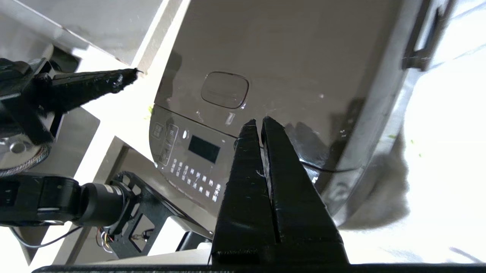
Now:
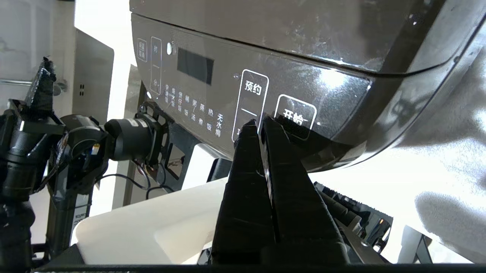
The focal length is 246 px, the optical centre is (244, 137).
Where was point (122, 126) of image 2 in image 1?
[98, 190]
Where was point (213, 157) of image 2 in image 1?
[184, 230]
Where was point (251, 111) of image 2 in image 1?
hidden
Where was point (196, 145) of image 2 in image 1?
[168, 217]
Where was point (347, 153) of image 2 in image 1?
hidden
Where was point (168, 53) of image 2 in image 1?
[183, 137]
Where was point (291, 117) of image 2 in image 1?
hidden
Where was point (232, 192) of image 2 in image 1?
on the gripper
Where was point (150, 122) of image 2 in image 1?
[124, 190]
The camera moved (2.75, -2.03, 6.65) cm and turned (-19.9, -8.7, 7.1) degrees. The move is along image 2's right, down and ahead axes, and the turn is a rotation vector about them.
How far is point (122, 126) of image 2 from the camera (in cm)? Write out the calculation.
Match in image 1: (98, 190)
Lens distortion: small
Without the rotation = (98, 190) rotated by (19.9, 8.7, -7.1) degrees = (149, 117)
Shift in x = 149 - 122 = 27 px
Pixels from centre = 149 - 244 = -95 px
Depth = (focal length × move right - pixels from centre × move ahead) / shift = (246 × 2.75 - (-95) × 6.65) / 27 = (676.5 - (-631.75)) / 27 = 1308.25 / 27 = 48.5 cm
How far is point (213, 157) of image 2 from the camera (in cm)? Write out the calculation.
Match in image 1: (184, 230)
Lens distortion: small
Without the rotation = (184, 230) rotated by (19.9, 8.7, -7.1) degrees = (231, 143)
Shift in x = 231 - 213 = 18 px
Pixels from centre = 231 - 244 = -13 px
Depth = (focal length × move right - pixels from centre × move ahead) / shift = (246 × 2.75 - (-13) × 6.65) / 18 = (676.5 - (-86.45)) / 18 = 762.95 / 18 = 42.4 cm
